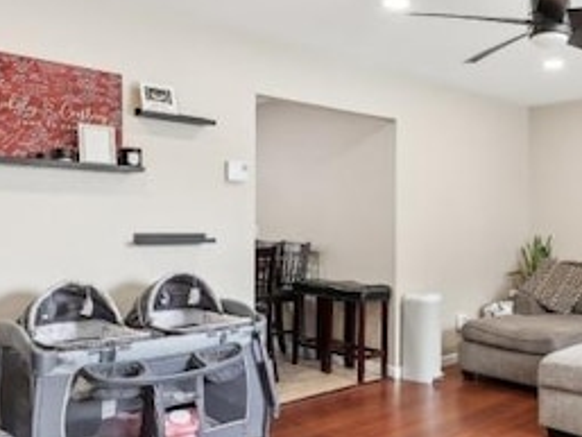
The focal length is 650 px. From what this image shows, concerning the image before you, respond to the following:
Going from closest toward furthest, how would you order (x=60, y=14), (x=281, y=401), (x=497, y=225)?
1. (x=60, y=14)
2. (x=281, y=401)
3. (x=497, y=225)

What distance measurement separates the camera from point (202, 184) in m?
4.17

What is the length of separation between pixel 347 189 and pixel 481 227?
131 centimetres

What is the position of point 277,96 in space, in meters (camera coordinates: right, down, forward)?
(-0.05, -0.82, 4.50)

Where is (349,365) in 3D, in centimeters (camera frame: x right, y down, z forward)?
(53, 125, 555)

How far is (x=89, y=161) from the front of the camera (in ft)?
12.0

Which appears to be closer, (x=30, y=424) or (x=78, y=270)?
(x=30, y=424)

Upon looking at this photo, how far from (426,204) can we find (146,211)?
93.2 inches

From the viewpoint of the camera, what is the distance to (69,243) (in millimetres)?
3724

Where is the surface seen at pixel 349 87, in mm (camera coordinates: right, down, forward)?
(463, -977, 4853)

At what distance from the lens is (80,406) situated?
10.5 feet

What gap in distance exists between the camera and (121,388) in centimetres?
314

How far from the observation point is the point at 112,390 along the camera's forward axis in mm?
3154

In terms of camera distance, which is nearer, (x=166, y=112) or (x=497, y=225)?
(x=166, y=112)

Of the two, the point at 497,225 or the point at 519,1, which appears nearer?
the point at 519,1

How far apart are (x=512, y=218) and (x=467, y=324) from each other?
157cm

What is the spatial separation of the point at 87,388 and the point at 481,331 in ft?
9.67

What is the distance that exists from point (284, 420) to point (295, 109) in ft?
9.69

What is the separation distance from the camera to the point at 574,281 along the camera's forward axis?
5.32 m

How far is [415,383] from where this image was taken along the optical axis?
197 inches

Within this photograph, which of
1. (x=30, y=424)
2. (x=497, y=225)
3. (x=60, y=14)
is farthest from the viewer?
(x=497, y=225)

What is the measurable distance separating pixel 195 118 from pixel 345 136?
188 centimetres

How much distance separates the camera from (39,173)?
3.65m
